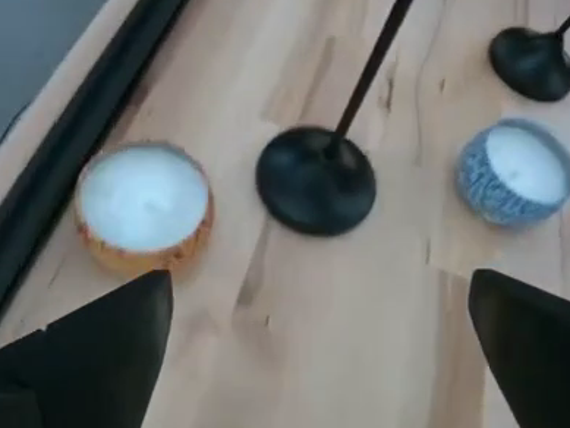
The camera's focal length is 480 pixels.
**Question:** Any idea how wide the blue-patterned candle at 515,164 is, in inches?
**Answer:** approximately 2.5 in

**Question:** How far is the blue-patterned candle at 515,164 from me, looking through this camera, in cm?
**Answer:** approximately 28.4 cm

